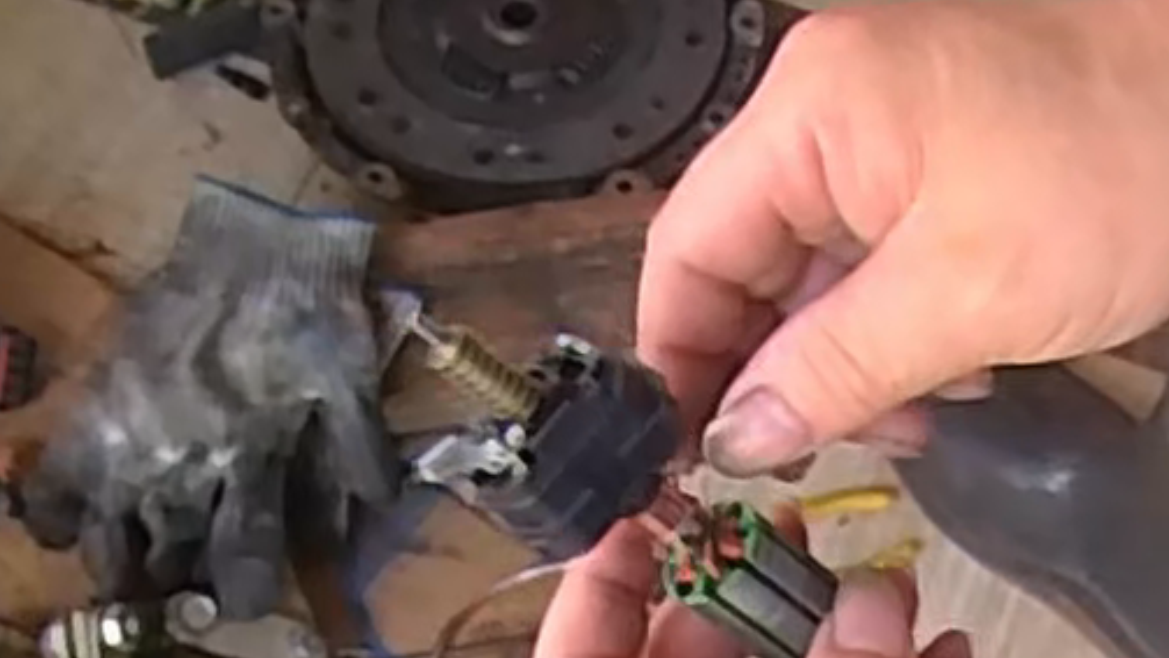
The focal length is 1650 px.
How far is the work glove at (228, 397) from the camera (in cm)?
72.3
